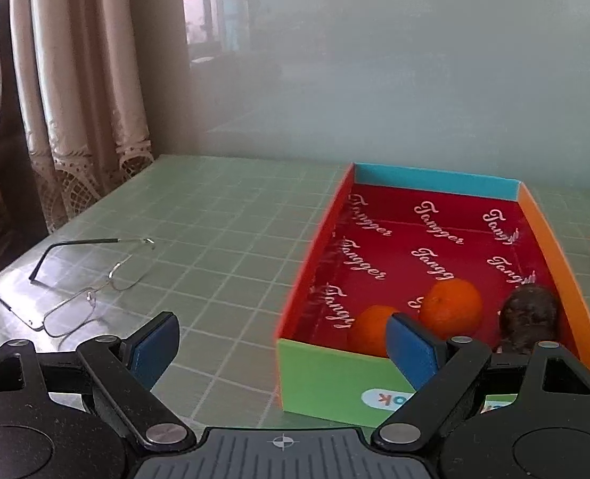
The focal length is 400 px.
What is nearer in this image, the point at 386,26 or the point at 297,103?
the point at 386,26

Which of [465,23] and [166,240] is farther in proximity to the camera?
[465,23]

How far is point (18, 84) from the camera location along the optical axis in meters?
0.476

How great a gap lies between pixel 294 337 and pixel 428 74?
41.3 cm

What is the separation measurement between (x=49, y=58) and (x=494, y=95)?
62.5 centimetres

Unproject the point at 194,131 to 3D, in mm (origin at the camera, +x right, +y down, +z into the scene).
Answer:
(-164, -176, 620)

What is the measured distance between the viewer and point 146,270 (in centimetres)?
32.6

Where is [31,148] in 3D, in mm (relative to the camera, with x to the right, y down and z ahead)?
(-421, -141, 523)

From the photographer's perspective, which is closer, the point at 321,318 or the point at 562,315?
the point at 562,315

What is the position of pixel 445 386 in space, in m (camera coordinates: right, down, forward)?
(0.032, 0.032, 0.078)

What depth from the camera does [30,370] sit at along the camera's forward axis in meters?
0.073

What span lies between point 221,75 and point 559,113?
492 mm

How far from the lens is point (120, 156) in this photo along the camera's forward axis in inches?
23.44

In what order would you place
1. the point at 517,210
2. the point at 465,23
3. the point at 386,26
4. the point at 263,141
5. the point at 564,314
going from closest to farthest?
the point at 564,314, the point at 517,210, the point at 465,23, the point at 386,26, the point at 263,141

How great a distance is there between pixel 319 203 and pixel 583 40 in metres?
0.417

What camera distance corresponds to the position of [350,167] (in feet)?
1.152

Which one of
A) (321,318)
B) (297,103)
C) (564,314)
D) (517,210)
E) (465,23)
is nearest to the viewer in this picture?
(564,314)

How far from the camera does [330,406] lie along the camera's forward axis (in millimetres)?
188

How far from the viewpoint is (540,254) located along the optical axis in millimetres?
260

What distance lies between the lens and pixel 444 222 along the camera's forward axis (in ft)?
1.198

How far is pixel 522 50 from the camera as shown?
0.409m

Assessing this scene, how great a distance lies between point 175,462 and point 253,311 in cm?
22.6

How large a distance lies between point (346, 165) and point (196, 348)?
34.8 cm
